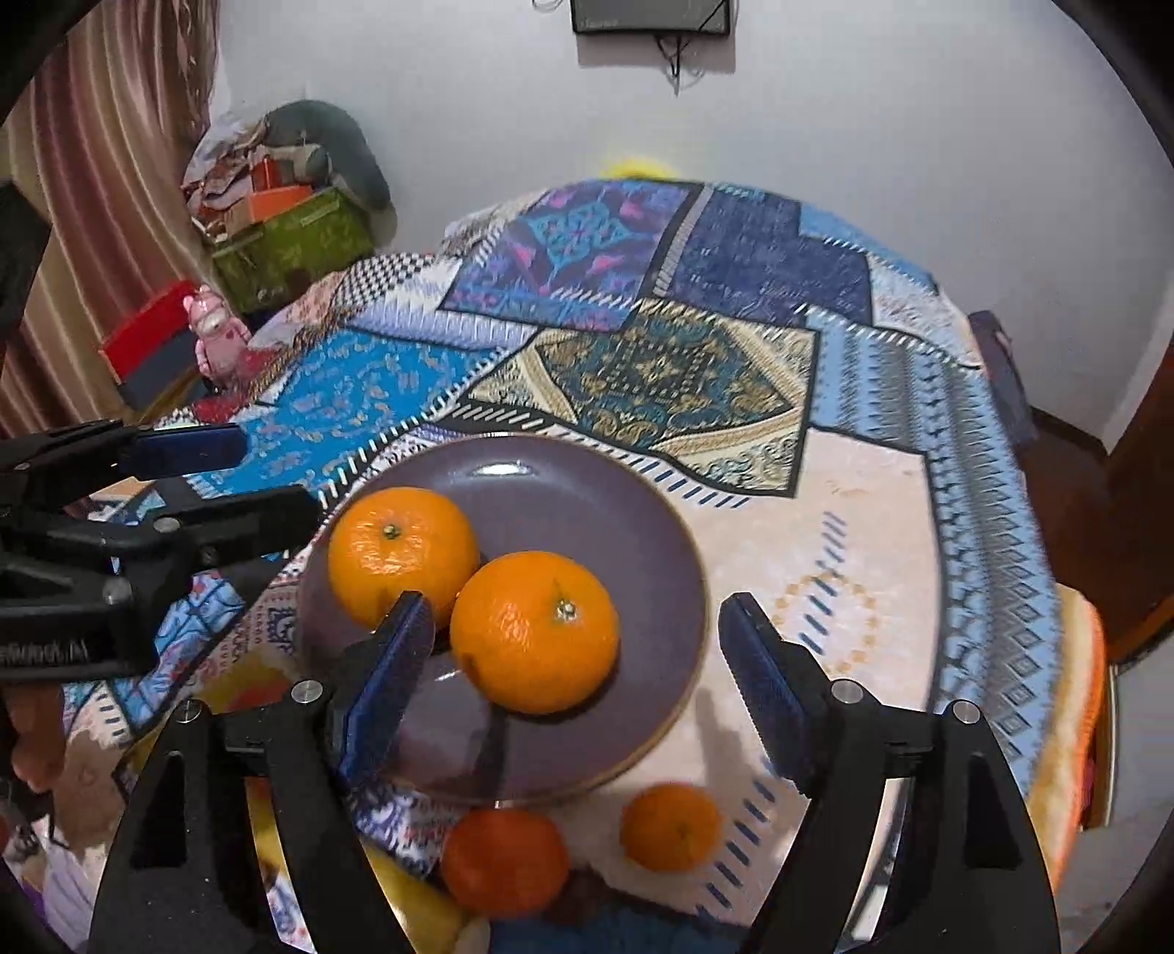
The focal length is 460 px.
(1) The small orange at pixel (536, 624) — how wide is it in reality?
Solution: 2.5 inches.
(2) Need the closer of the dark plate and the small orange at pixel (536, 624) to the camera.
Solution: The small orange.
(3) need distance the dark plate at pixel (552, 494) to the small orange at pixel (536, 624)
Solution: 4.1 inches.
